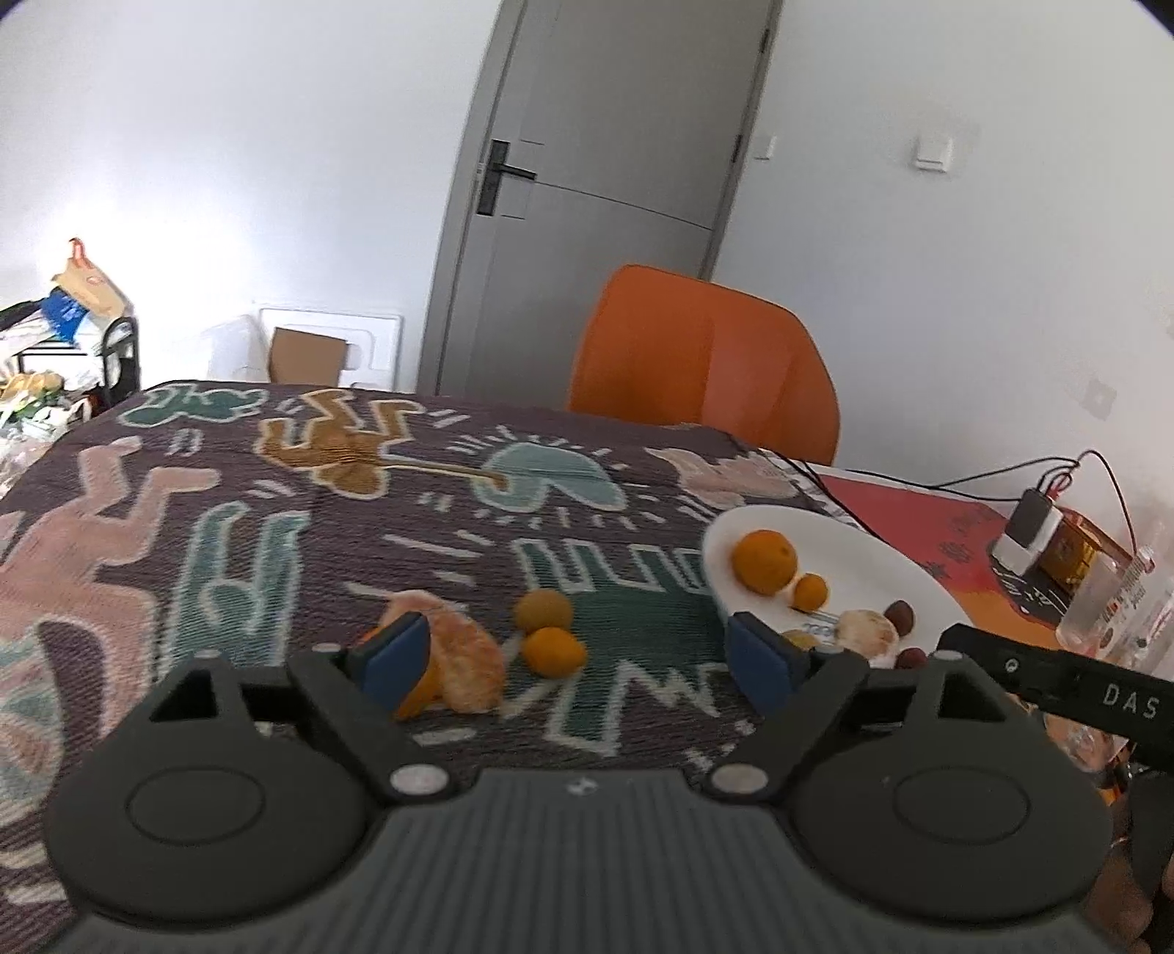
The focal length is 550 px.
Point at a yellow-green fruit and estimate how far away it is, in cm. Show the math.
Location: (544, 607)
Opposite edges: (514, 613), (572, 607)
Apparent span = √((572 - 514)² + (613 - 607)²) = 58 px
Real span ≈ 2.9 cm
Distance = focal length × real span / apparent span = 550 × 2.9 / 58 = 27.5 cm
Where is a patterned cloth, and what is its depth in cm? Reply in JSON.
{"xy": [254, 525], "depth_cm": 27.5}
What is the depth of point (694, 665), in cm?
26.9
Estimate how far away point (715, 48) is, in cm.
131.8
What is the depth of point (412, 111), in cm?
125.5
